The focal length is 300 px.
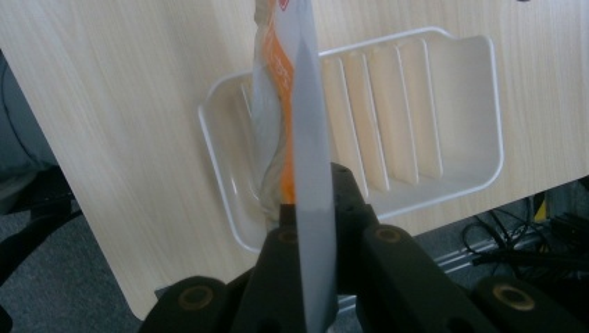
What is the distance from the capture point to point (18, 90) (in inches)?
12.93

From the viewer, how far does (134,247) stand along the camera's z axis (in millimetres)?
322

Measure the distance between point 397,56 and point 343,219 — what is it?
227 mm

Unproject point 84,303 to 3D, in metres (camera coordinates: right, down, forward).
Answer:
(-0.672, 0.439, 0.959)

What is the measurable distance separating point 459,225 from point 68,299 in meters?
1.35

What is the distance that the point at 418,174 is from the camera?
0.955 ft

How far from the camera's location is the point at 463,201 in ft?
1.21

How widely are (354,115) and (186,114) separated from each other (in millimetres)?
165

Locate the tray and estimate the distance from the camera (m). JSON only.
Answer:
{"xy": [417, 118], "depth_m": 0.276}

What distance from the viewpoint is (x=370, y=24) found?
30.9 centimetres

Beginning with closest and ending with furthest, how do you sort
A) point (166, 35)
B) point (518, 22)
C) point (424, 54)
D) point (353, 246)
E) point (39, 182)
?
point (353, 246)
point (424, 54)
point (166, 35)
point (518, 22)
point (39, 182)

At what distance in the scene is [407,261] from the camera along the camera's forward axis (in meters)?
0.06

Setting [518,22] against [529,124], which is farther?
[529,124]

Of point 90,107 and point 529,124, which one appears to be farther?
point 529,124

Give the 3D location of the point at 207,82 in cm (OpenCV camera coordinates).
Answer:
(-8.5, -8.3, 29.8)

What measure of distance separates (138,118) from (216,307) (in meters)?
0.29

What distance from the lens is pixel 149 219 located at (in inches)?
12.53

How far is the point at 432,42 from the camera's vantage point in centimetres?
27.0
